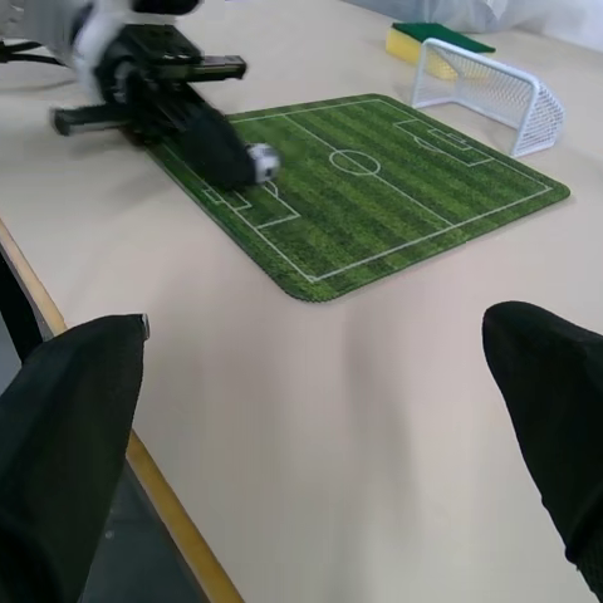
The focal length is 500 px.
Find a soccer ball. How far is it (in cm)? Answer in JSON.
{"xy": [264, 156], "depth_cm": 28.9}
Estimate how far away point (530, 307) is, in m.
0.09
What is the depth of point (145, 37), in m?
0.27
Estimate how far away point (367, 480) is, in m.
0.16
